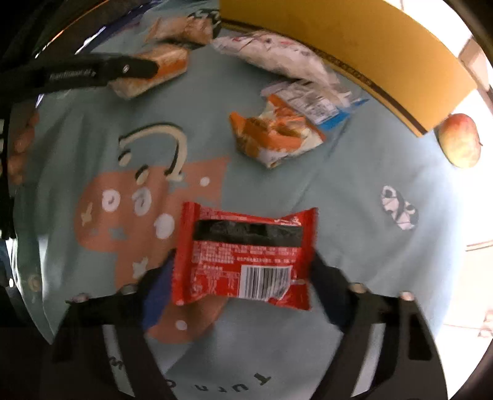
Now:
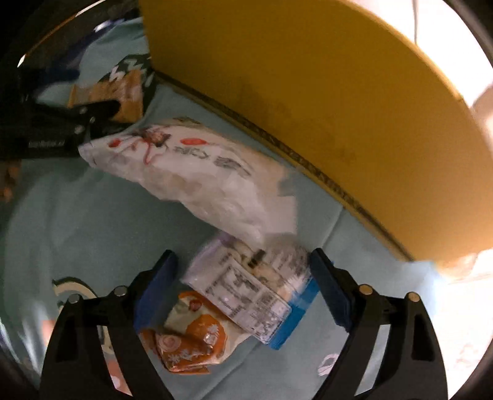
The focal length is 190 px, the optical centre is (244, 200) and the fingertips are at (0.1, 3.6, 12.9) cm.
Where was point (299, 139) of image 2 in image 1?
[325, 42]
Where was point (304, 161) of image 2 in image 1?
[331, 58]
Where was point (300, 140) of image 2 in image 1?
[326, 42]
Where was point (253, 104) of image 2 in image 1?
[296, 26]
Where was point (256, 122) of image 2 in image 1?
[299, 37]
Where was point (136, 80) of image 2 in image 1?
[208, 24]
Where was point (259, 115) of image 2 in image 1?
[301, 32]
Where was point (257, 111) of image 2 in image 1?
[300, 30]
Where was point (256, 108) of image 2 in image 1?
[299, 28]
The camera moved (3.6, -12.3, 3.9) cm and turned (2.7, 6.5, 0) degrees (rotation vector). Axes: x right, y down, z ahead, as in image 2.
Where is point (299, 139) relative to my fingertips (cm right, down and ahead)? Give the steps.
In image 1: (325, 42)
Lens distortion: too large to triangulate
Estimated depth ≈ 11.1 cm
Right of the camera ≈ 3.4 cm
Down from the camera ≈ -3.9 cm
From the fingertips = (right, down, depth) - fingertips = (3.4, -3.9, 11.1) - (0.1, 3.6, 12.9) = (3.3, -7.5, -1.8) cm
Between the fingers? no
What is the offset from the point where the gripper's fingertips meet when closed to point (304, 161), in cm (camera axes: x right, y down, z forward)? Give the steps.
In image 1: (331, 58)
Lens distortion: too large to triangulate
Estimated depth ≈ 12.3 cm
Right of the camera ≈ 4.1 cm
Down from the camera ≈ -2.7 cm
From the fingertips = (right, down, depth) - fingertips = (4.1, -2.7, 12.3) - (0.1, 3.6, 12.9) = (4.0, -6.3, -0.6) cm
Between the fingers? no
